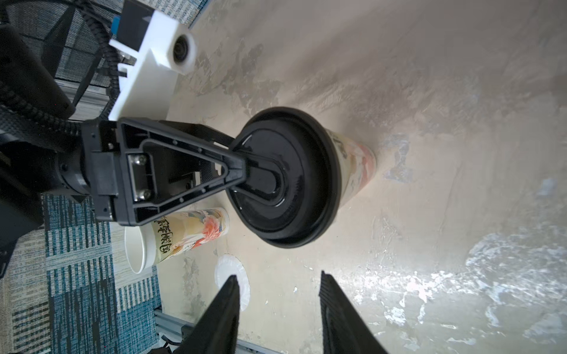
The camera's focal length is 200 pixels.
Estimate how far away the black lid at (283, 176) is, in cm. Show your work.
Physical size ≈ 6.0 cm
Endpoints: (247, 175), (340, 180)
Size in pixels = √((340 - 247)² + (180 - 175)²) = 93 px
Distance = focal length × physical size / size in pixels = 200 × 6.0 / 93 = 12.9 cm
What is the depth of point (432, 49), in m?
0.219
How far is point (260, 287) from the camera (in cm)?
39.2
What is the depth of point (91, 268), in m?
0.627
